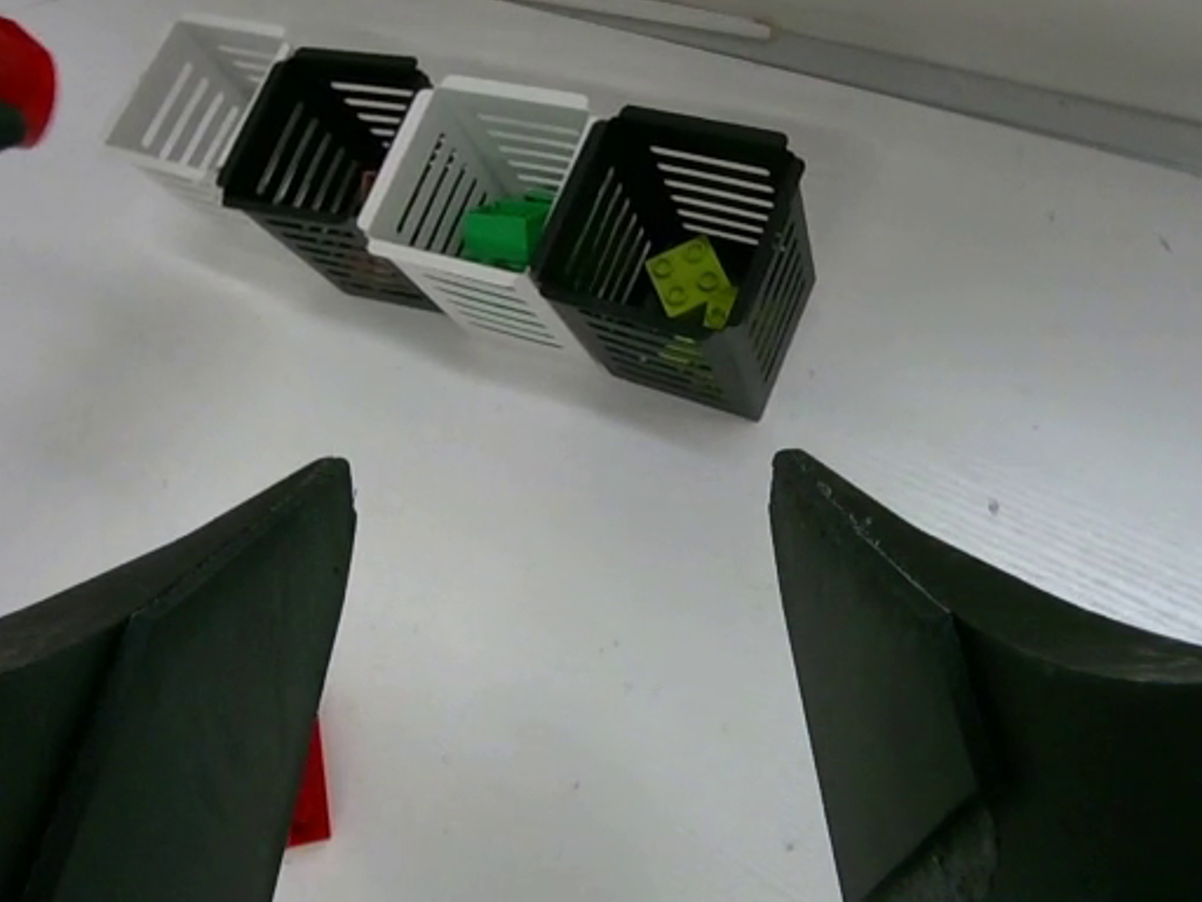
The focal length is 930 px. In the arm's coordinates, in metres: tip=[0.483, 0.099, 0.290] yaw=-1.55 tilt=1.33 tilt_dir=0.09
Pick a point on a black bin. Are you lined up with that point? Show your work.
Black bin: pixel (660, 182)
Going straight down, the gripper lands at: (755, 665)
Offset right in the picture ≈ -0.016 m
Offset up in the picture ≈ 0.190 m
Picture right, in the arm's axes = (cos(yaw), sin(yaw)) = (cos(-1.55), sin(-1.55)) = (0.021, -1.000)
Picture up, in the arm's axes = (-sin(yaw), cos(yaw)) = (1.000, 0.021)
Move = offset right · picture right + offset up · picture up = -0.016 · (0.021, -1.000) + 0.190 · (1.000, 0.021) = (0.190, 0.020) m
New position = tip + move = (0.483, 0.099) + (0.190, 0.020) = (0.673, 0.119) m
Length of the move = √(0.190² + 0.020²) = 0.191 m
Lined up (within 0.02 m)? 0.191 ≥ 0.02, so no
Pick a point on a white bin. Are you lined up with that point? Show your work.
White bin: pixel (477, 142)
Going straight down, the gripper lands at: (755, 665)
Offset right in the picture ≈ -0.100 m
Offset up in the picture ≈ 0.227 m
Picture right, in the arm's axes = (cos(yaw), sin(yaw)) = (cos(-1.55), sin(-1.55)) = (0.021, -1.000)
Picture up, in the arm's axes = (-sin(yaw), cos(yaw)) = (1.000, 0.021)
Move = offset right · picture right + offset up · picture up = -0.100 · (0.021, -1.000) + 0.227 · (1.000, 0.021) = (0.225, 0.105) m
New position = tip + move = (0.483, 0.099) + (0.225, 0.105) = (0.708, 0.204) m
Length of the move = √(0.225² + 0.105²) = 0.248 m
Lined up (within 0.02 m)? 0.248 ≥ 0.02, so no
